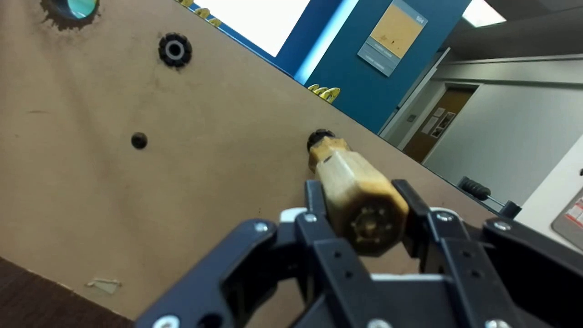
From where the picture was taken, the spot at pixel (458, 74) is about 408 cm away.
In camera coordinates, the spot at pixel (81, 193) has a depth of 30 cm.
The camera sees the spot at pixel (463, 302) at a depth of 8 cm.
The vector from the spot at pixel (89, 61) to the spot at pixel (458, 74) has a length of 450 cm.
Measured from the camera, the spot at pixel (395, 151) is 31 cm away.
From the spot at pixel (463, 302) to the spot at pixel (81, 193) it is 32 cm.
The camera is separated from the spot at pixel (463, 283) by 8 cm.
